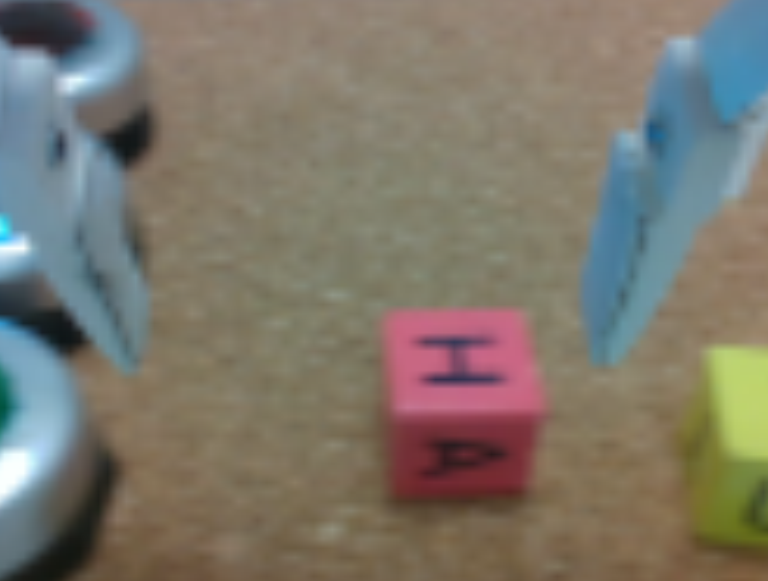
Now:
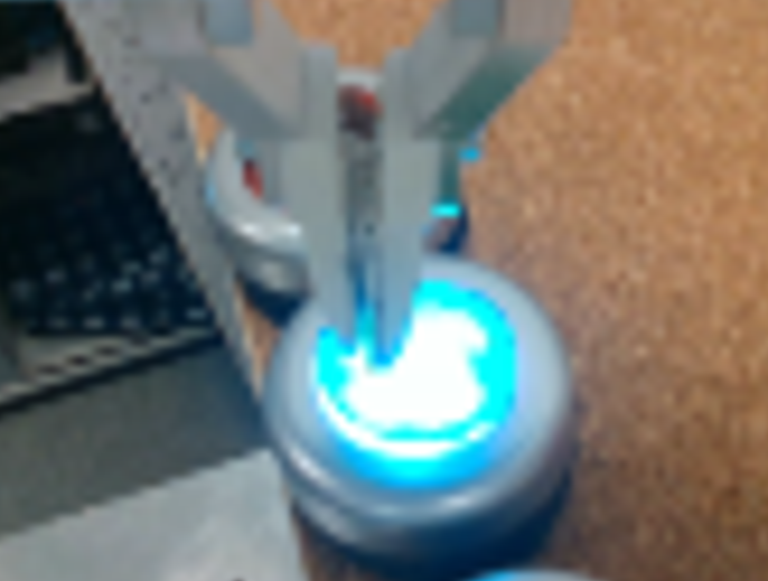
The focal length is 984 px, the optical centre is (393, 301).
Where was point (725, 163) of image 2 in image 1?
[370, 162]
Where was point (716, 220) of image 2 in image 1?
[338, 194]
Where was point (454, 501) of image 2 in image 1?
out of view
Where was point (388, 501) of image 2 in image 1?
out of view
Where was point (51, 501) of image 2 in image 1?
out of view
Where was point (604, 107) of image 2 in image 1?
[308, 104]
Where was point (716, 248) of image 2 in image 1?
[325, 211]
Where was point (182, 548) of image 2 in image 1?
out of view
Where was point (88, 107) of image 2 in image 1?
hidden
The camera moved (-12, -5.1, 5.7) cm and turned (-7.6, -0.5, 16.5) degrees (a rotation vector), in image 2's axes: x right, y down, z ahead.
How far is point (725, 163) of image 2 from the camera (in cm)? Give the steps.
Same point in image 1: (370, 162)
Lens distortion: small
Without the rotation = (370, 162) rotated by (7.6, 0.5, -16.5) degrees = (319, 39)
Shift in x = 319 − 725 = -406 px
Pixels from centre = 319 − 393 = -74 px
Depth = (focal length × move right − pixels from centre × move ahead) / shift = (984 × (-12) − (-74) × 5.7) / (-406) = (-11808 − (-421.8)) / (-406) = -11386.2 / (-406) = 28.0 cm
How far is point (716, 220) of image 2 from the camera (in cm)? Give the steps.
Same point in image 1: (338, 194)
Lens distortion: small
Without the rotation = (338, 194) rotated by (7.6, 0.5, -16.5) degrees = (298, 81)
Shift in x = 298 − 716 = -418 px
Pixels from centre = 298 − 393 = -95 px
Depth = (focal length × move right − pixels from centre × move ahead) / shift = (984 × (-12) − (-95) × 5.7) / (-418) = (-11808 − (-541.5)) / (-418) = -11266.5 / (-418) = 27.0 cm
